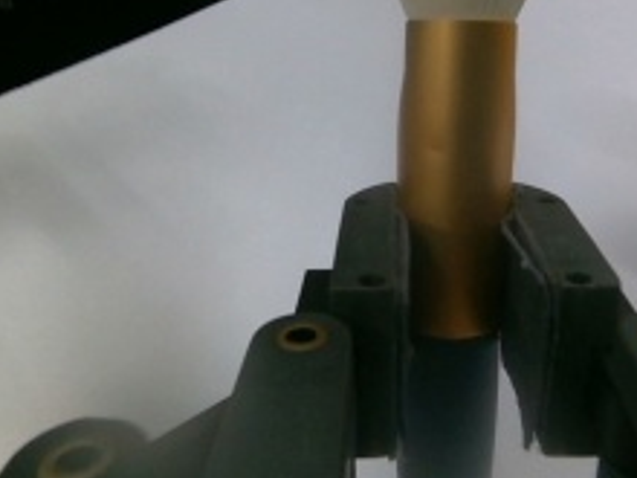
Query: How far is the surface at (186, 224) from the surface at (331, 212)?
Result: 0.074m
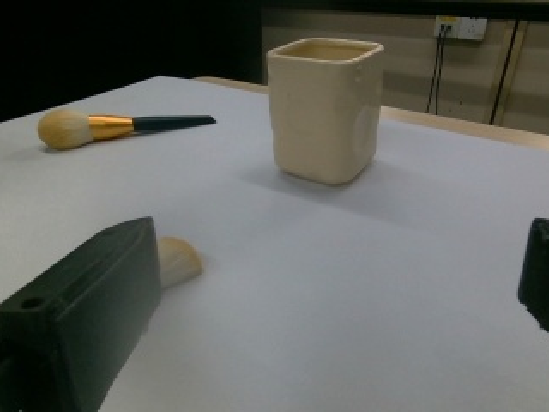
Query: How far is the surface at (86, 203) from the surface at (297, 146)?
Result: 0.191m
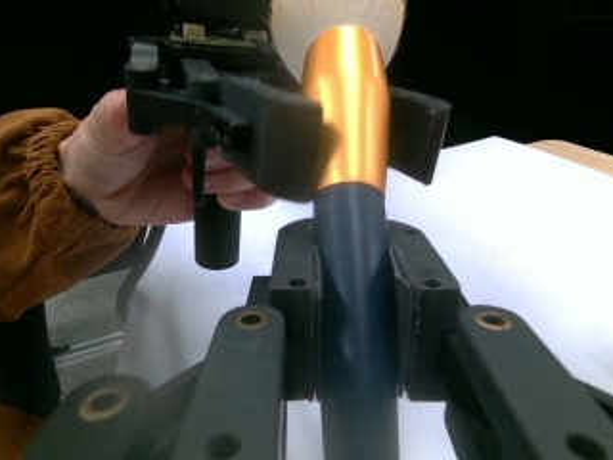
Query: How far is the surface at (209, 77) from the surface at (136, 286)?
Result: 0.308m
